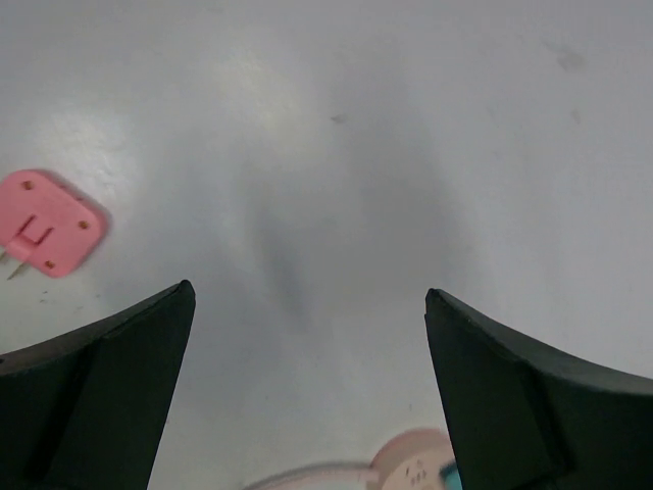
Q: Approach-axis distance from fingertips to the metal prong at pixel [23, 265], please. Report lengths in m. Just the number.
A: 0.084
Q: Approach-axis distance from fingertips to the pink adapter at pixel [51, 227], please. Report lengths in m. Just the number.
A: 0.095
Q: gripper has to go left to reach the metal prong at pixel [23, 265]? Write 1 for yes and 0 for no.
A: 1
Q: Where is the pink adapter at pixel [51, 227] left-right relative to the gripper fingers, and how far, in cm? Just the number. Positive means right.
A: -17.9
